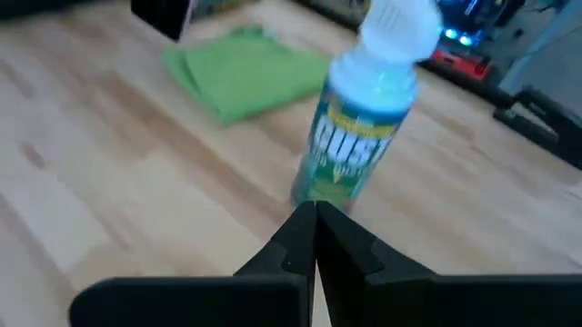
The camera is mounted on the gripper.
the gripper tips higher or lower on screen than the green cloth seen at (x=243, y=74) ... Lower
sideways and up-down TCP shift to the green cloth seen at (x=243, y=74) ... Left by 7.6 centimeters, up by 2.9 centimeters
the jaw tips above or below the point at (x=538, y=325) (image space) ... Above
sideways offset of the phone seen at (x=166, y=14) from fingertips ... Left by 16.1 centimeters
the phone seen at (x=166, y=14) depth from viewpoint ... 35.9 centimeters
